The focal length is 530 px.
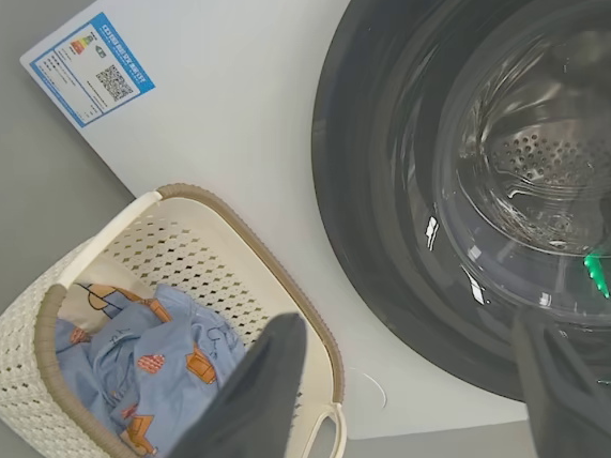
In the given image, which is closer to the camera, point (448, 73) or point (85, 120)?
point (448, 73)

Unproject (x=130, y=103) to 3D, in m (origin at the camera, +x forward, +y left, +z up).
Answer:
(0.492, 0.146, 0.107)

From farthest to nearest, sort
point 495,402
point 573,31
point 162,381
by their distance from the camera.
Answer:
point 495,402
point 162,381
point 573,31

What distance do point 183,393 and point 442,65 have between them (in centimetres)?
34.3

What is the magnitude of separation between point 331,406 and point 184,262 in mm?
203

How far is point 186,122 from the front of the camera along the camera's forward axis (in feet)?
1.588

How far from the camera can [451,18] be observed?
339 millimetres

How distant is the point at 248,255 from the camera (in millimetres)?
530

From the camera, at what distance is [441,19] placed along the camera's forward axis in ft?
1.116

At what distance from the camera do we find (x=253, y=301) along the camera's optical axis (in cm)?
55.6

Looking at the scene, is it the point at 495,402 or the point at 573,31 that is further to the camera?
the point at 495,402

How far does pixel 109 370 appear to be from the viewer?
1.541 feet

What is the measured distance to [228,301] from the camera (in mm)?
564

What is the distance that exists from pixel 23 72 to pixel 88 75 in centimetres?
8.7

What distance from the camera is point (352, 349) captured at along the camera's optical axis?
60.5 centimetres

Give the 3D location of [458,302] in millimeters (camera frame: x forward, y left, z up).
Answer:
(474, -141, -69)

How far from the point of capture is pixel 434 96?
38.9 centimetres

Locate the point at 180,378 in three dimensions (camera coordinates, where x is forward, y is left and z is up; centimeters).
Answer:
(48.2, 10.4, -12.8)

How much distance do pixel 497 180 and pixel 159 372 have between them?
0.334 m

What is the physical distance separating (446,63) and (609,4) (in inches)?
4.60

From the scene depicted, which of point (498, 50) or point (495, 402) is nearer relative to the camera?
point (498, 50)

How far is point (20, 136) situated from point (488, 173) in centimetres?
41.5

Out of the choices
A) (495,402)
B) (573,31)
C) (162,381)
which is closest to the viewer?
(573,31)
